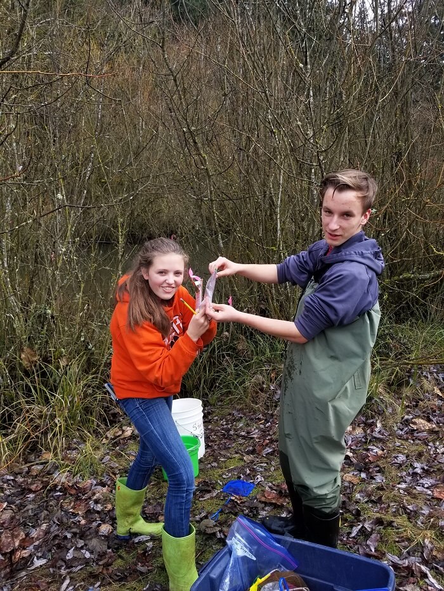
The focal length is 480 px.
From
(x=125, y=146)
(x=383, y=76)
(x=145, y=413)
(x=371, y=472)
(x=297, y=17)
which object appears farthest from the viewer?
(x=125, y=146)

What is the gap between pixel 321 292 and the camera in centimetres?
213

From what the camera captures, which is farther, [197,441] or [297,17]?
[297,17]

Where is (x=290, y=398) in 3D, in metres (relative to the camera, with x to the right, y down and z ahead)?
(0.34, 0.51, 2.38)

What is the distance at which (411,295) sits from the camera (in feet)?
19.4

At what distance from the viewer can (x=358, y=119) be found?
5.21 metres

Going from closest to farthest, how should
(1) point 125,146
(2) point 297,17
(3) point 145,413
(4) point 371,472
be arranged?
(3) point 145,413 → (4) point 371,472 → (2) point 297,17 → (1) point 125,146

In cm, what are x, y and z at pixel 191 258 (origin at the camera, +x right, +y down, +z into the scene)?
(-38, -46, 598)

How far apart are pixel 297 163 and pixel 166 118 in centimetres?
234

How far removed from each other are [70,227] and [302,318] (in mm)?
3063

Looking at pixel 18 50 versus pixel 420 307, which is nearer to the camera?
pixel 18 50

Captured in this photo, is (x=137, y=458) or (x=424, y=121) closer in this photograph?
(x=137, y=458)

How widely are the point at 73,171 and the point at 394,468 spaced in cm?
395

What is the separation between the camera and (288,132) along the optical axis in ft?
15.6

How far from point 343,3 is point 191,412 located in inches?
148

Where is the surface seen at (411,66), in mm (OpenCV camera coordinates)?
(2021, -2436, 5152)

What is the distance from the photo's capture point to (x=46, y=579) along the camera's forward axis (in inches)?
105

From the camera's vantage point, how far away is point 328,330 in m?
2.21

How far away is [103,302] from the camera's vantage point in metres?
5.14

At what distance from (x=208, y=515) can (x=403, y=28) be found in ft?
16.4

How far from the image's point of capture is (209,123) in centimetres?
538

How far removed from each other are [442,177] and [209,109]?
2.76 metres

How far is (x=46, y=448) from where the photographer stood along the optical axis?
393 cm
